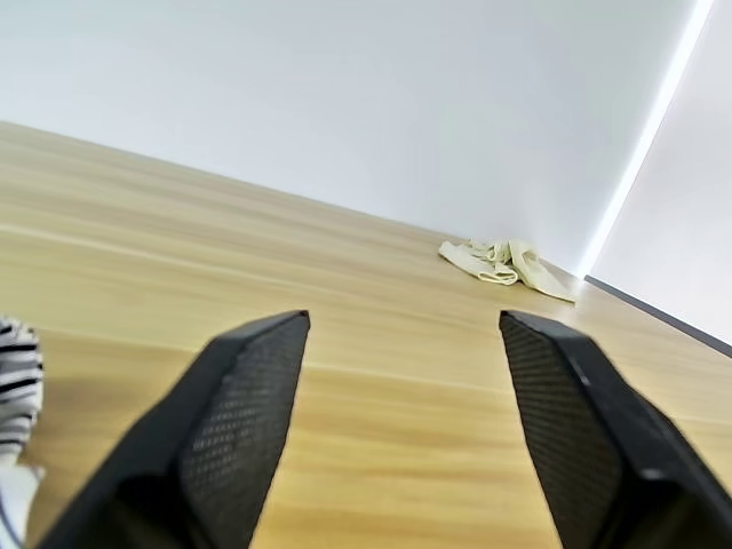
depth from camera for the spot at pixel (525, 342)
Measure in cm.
~8.4 centimeters
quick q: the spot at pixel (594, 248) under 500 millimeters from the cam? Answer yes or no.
no
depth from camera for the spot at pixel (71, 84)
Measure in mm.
~559 millimeters
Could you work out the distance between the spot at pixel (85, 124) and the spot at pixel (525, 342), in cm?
~78.6 centimeters
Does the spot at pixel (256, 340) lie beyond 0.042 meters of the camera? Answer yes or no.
yes
